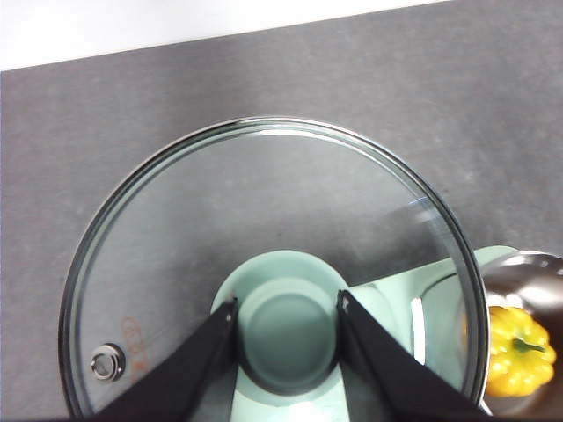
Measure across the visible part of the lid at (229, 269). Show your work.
True span ≈ 15.2 cm
Edges: (70, 269), (477, 269)
Apparent span = 477 - 70 = 407 px
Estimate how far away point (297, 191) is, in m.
0.487
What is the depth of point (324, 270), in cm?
12.4
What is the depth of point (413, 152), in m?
0.526
